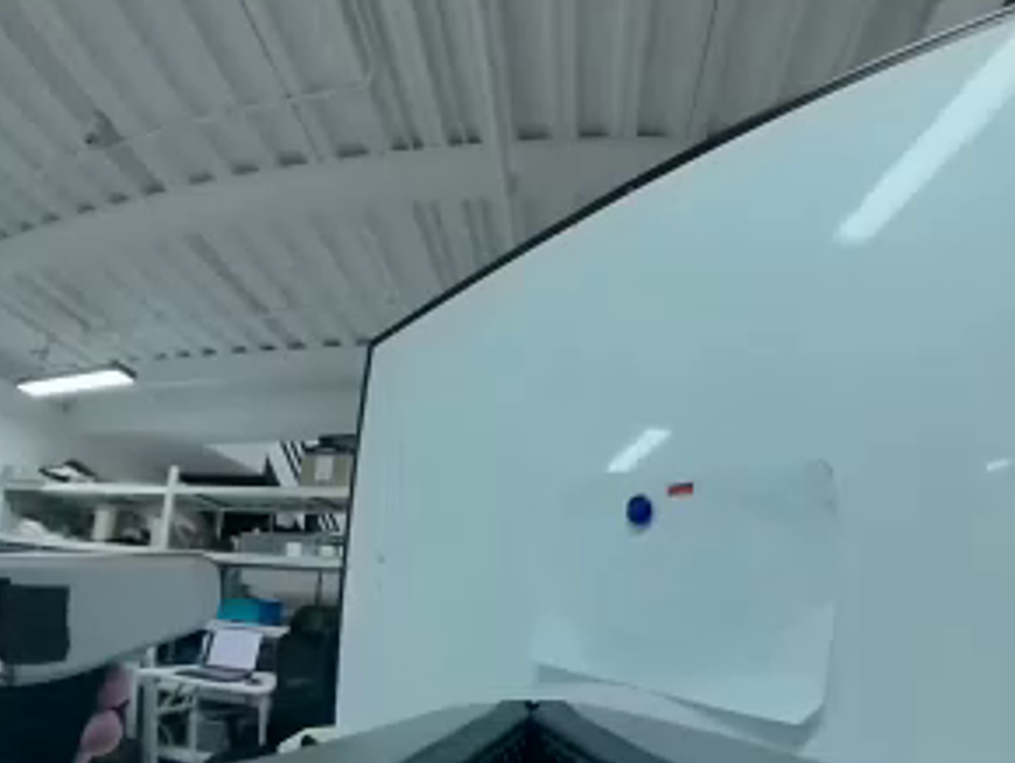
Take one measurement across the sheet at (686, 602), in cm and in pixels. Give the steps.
Physical size ≈ 20.3 cm
Edge pixels: (675, 699), (701, 473)
Apparent size = sqrt((701 - 675)^2 + (699 - 473)^2) = 227 px
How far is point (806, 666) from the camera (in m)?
0.363
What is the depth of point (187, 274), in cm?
255.7
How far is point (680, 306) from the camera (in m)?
0.523
